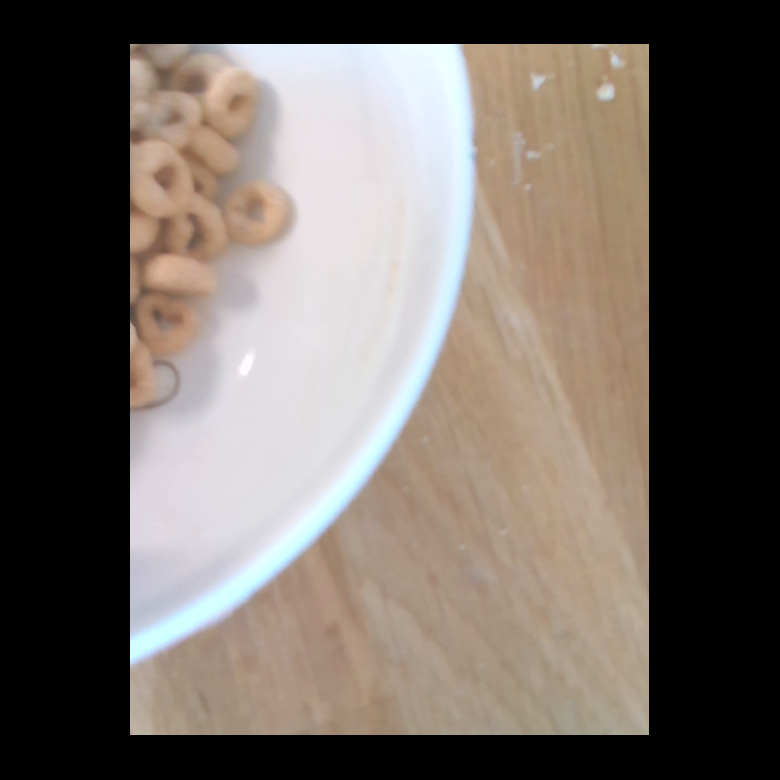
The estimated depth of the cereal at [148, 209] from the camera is 15.4cm.
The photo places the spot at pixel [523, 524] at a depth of 16.7cm.
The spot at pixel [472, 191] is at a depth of 18.1cm.
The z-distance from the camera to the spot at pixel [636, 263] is 17.9cm.
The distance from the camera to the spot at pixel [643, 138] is 18.5cm.
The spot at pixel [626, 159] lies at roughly 18.4cm from the camera.
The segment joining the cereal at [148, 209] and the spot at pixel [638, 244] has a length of 9.6cm.
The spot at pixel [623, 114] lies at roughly 18.6cm from the camera.
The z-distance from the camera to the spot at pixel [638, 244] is 18.0cm.
